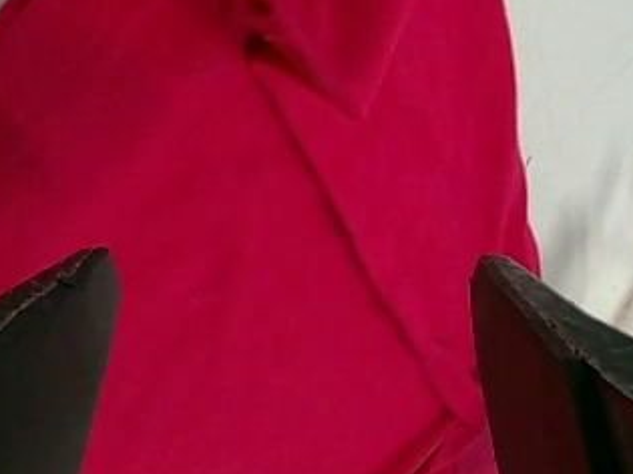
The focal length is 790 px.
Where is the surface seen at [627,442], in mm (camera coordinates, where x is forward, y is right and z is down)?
(75, 29, 19)

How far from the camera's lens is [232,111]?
0.203m

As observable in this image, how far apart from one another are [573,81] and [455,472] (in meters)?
0.238

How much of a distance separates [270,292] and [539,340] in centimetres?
15.7

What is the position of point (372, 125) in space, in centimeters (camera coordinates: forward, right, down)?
(25.8, 1.8, -3.7)

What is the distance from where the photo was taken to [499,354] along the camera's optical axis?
5.01 inches

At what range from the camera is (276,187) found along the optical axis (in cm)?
23.3

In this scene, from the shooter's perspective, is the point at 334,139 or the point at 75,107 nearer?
the point at 75,107

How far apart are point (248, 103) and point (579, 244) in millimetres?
389

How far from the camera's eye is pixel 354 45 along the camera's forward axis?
192 millimetres

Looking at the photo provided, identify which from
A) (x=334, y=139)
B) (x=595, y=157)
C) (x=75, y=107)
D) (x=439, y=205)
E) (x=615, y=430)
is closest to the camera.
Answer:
(x=615, y=430)

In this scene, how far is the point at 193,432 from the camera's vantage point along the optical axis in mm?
254

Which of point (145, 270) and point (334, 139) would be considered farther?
point (334, 139)

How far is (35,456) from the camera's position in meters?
0.114

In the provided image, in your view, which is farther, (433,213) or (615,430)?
(433,213)

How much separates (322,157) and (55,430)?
140 mm

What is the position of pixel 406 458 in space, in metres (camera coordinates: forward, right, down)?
(0.413, 0.046, 0.113)

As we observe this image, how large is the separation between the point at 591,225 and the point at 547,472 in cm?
47.3

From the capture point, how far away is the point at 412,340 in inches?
13.97

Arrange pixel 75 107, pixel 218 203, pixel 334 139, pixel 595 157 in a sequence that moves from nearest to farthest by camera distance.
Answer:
pixel 75 107 < pixel 218 203 < pixel 334 139 < pixel 595 157

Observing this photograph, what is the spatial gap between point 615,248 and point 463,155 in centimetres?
35.5

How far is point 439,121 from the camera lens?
297mm

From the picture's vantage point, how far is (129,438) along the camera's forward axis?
9.03 inches
